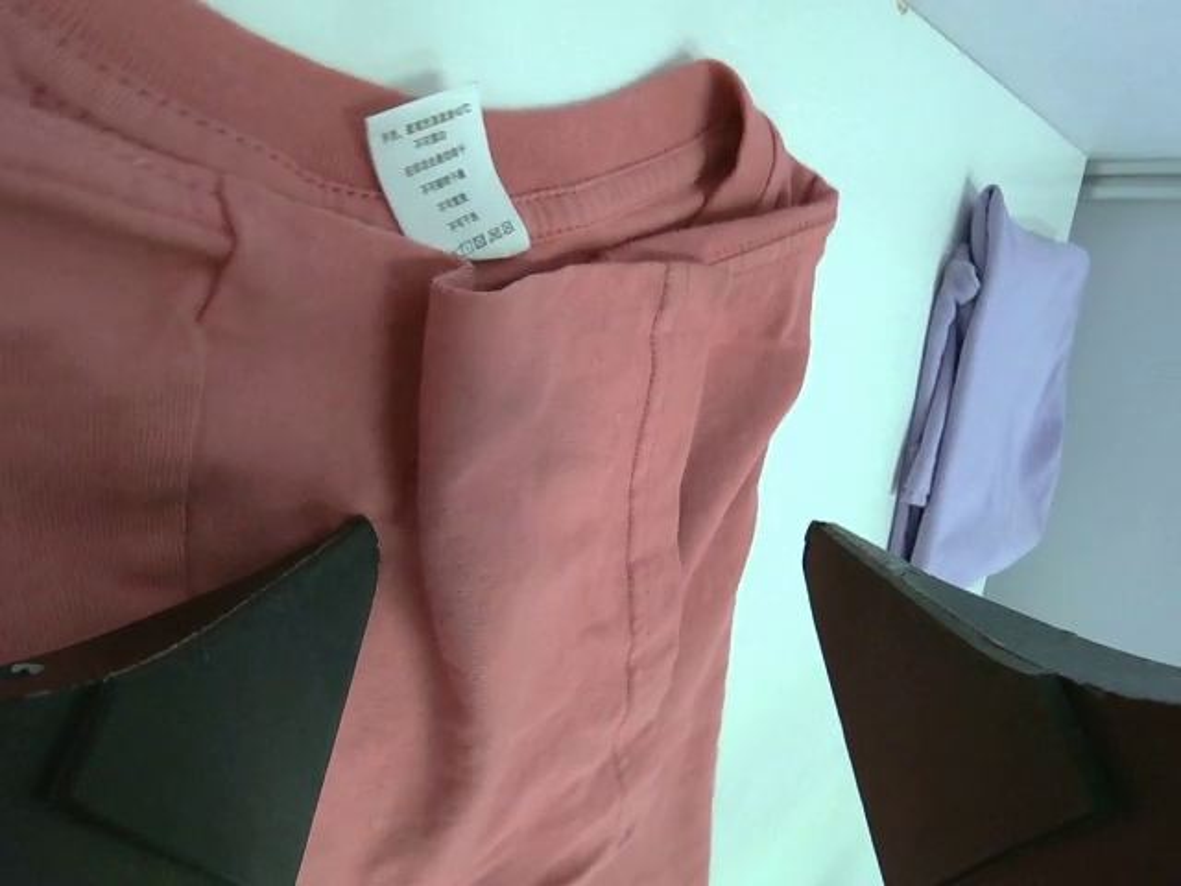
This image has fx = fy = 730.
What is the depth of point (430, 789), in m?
0.178
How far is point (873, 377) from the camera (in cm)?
34.2
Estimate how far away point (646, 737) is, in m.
0.257
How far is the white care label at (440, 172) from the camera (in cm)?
13.5
